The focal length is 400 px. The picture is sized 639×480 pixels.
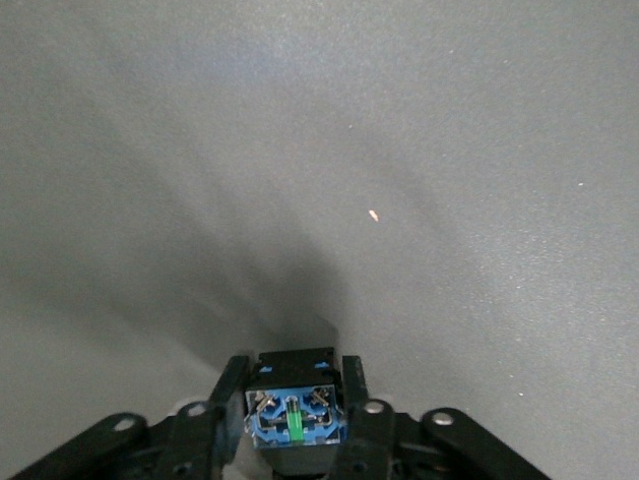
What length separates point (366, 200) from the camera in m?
0.155

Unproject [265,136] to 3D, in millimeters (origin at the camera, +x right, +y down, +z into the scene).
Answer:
(-21, -39, 151)

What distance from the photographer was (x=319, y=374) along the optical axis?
0.482ft

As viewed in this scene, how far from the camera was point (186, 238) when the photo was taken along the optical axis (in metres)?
0.161

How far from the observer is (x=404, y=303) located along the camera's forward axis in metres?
0.165

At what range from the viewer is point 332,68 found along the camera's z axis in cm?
14.5

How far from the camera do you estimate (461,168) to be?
152mm

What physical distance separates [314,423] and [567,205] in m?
0.129

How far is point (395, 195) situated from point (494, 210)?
40mm

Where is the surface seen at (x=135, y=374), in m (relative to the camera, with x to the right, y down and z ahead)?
(-0.083, 0.061, 0.175)

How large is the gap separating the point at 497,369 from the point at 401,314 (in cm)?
5.0

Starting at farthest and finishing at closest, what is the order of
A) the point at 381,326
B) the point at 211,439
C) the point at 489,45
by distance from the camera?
the point at 381,326 > the point at 489,45 > the point at 211,439

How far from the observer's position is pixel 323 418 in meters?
0.142

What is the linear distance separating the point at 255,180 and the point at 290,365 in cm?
7.4

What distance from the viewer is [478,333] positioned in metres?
0.167

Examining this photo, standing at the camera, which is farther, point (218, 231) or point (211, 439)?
point (218, 231)

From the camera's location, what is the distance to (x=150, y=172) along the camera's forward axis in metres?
0.155

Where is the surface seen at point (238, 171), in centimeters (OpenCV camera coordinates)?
(-3.2, -2.7, 15.4)

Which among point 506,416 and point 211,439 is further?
point 506,416

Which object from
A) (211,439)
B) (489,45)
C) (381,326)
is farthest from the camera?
(381,326)

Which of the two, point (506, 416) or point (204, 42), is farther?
point (506, 416)

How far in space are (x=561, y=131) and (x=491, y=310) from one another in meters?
0.075

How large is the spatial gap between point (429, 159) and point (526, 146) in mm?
37
